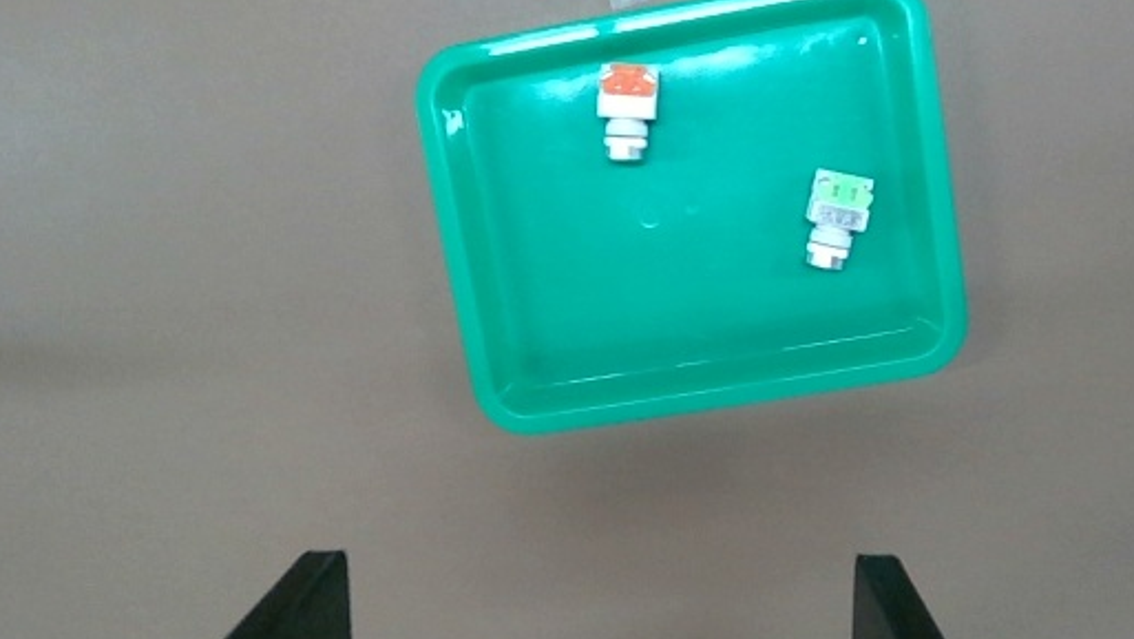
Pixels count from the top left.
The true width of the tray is 332 mm.
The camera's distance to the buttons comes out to 545 mm.
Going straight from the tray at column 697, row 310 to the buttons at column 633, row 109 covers 146 mm.
